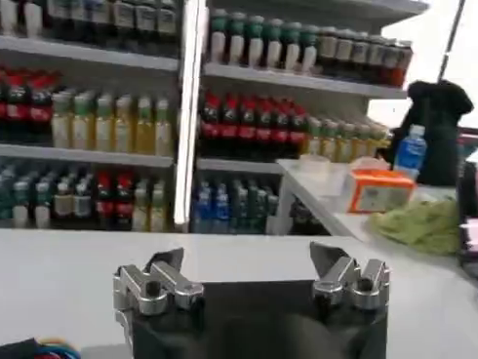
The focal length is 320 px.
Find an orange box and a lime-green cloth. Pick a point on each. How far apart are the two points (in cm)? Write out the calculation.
Orange box: pixel (377, 191), depth ≈ 75.2 cm
Lime-green cloth: pixel (419, 224), depth ≈ 63.0 cm
Offset in the image plane ≈ 7.1 cm
Depth offset = 75.2 − 63.0 = 12.2 cm
Distance = √(offset in the image plane² + depth offset²) = √(7.1² + 12.2²) = 14.1 cm
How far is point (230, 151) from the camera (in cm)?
132.8
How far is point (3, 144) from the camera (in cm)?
111.9
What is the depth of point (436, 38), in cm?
182.7
